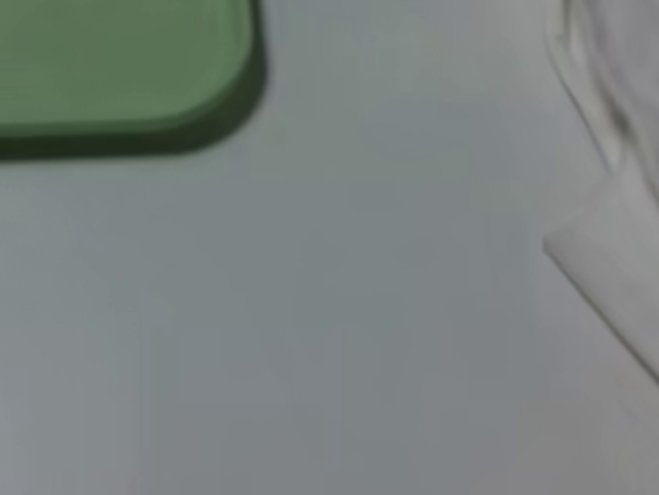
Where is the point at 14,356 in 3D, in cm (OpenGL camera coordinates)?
(-8.5, -3.0, -37.4)

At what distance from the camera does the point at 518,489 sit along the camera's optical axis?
1.232 ft

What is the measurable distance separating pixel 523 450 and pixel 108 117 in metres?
0.150

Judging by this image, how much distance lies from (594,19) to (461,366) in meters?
0.125

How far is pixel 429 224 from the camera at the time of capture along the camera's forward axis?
1.335 ft

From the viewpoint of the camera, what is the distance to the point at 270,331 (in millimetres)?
386

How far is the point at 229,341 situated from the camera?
1.260ft

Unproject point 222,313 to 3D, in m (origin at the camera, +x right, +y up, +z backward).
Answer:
(-0.030, -0.019, -0.387)

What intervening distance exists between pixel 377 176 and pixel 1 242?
0.112 m

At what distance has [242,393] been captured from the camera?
1.238ft

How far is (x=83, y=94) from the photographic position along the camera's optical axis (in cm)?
41.3

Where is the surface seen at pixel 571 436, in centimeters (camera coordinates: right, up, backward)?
(6.3, -5.0, -38.4)

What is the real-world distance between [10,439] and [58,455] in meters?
0.013

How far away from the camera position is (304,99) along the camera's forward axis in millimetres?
420

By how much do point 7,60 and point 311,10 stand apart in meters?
0.097

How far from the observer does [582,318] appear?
0.400 metres

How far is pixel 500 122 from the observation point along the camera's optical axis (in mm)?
421

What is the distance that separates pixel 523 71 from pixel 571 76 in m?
0.014
